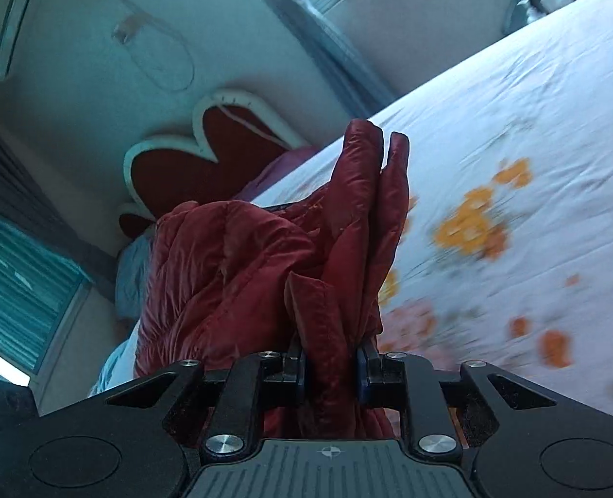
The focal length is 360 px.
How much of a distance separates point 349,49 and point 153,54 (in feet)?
2.859

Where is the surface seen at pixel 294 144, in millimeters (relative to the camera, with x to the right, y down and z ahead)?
(-55, -453, 1524)

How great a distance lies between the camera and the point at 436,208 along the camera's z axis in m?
0.324

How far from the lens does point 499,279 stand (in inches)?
9.30

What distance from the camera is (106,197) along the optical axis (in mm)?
2002

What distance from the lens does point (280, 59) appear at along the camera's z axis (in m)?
1.293

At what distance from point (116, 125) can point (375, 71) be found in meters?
1.318

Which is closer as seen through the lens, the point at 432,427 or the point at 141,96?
the point at 432,427

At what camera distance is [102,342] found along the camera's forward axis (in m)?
1.785

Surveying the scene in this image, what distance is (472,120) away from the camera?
1.125 feet

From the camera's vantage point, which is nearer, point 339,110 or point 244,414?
point 244,414

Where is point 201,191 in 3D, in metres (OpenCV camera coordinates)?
(-0.538, -0.295, 1.783)

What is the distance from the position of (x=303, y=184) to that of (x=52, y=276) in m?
2.102

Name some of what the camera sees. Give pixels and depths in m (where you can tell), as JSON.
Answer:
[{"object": "wall air conditioner", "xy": [10, 12]}, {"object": "red jacket", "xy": [244, 270]}, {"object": "red heart-shaped headboard", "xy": [195, 159], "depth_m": 1.655}]

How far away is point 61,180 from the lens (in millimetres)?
1922

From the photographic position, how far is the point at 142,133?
1.638m

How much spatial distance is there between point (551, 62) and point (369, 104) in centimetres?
99.7

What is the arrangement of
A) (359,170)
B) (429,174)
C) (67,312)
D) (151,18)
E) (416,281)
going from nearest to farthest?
(359,170) < (416,281) < (429,174) < (151,18) < (67,312)
